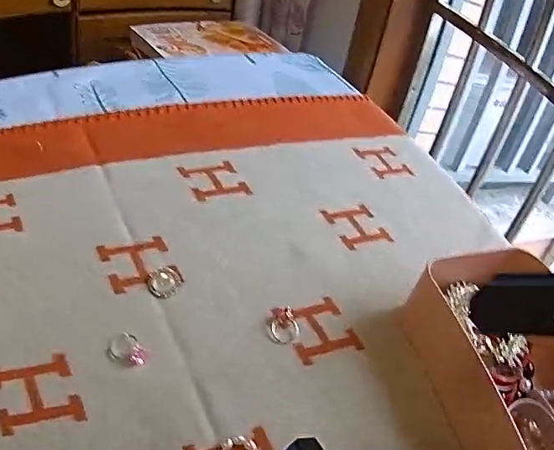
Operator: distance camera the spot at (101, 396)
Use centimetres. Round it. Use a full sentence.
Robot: The camera sees the spot at (101, 396) at a depth of 25 cm.
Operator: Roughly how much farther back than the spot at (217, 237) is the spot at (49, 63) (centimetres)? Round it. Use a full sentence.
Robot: Along the optical axis, the spot at (49, 63) is offset behind the spot at (217, 237) by 63 cm.
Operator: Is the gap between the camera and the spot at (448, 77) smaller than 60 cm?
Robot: No
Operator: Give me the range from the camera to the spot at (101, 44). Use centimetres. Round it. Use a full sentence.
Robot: The camera's distance to the spot at (101, 44) comes out to 98 cm.
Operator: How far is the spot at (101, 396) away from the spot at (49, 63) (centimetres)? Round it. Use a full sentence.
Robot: The distance separating the spot at (101, 396) and the spot at (49, 63) is roughly 94 cm.
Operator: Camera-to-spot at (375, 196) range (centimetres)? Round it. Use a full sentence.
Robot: The spot at (375, 196) has a depth from the camera of 44 cm.
